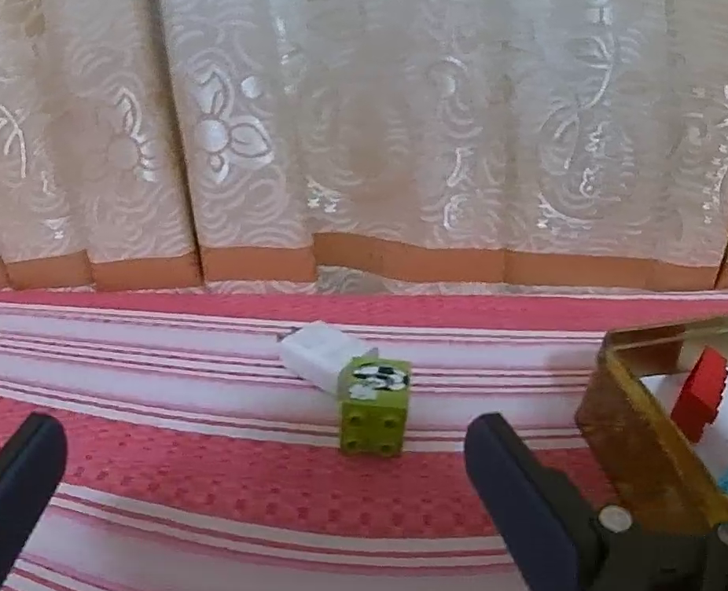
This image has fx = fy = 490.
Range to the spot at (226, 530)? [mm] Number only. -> 181
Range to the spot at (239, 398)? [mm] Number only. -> 261
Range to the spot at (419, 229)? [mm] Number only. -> 365
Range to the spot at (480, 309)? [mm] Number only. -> 367
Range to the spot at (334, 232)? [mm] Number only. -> 385
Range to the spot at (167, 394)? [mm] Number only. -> 259
